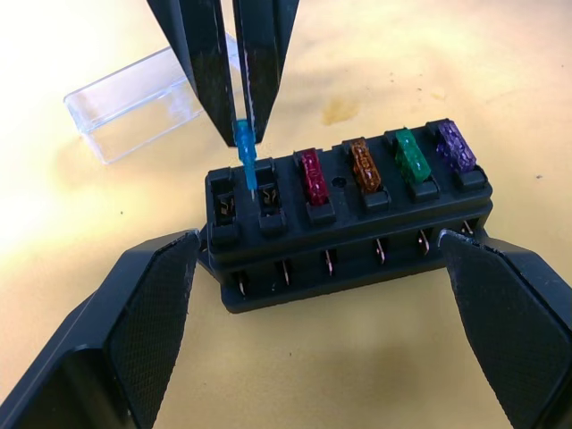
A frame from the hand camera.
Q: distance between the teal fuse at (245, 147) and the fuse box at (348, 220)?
Somewhere around 4.2 centimetres.
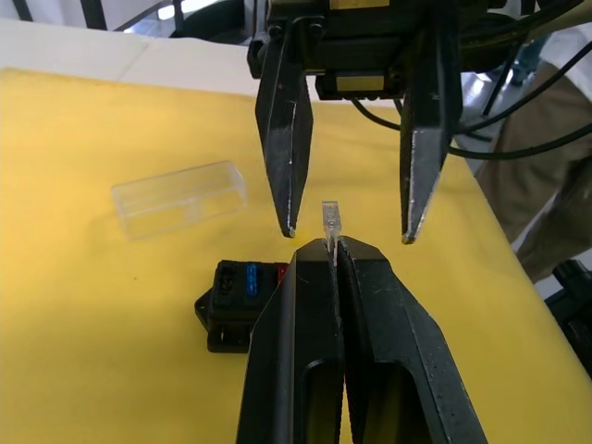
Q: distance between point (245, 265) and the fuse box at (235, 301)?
Somewhere around 2.3 centimetres.
